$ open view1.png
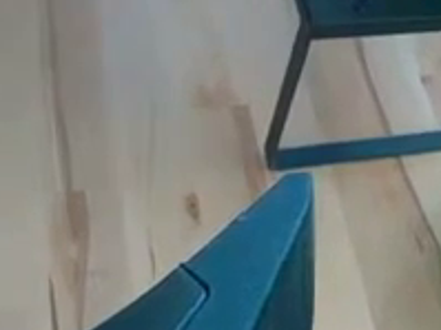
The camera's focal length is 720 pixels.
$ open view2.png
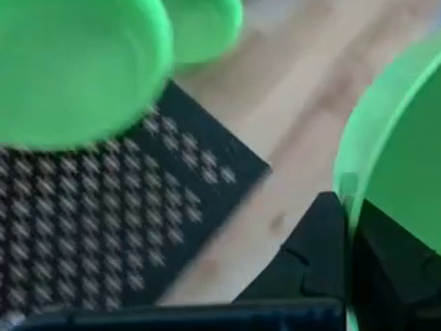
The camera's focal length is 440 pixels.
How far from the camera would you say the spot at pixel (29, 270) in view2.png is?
25.7 cm

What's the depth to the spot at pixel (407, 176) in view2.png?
13.2 cm

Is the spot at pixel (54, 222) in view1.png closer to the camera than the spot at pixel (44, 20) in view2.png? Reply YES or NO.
NO

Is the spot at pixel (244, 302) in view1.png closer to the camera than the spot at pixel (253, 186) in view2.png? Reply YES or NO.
YES

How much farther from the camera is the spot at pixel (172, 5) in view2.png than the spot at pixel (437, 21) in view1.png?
12.2 cm

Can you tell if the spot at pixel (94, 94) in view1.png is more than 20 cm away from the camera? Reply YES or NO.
YES

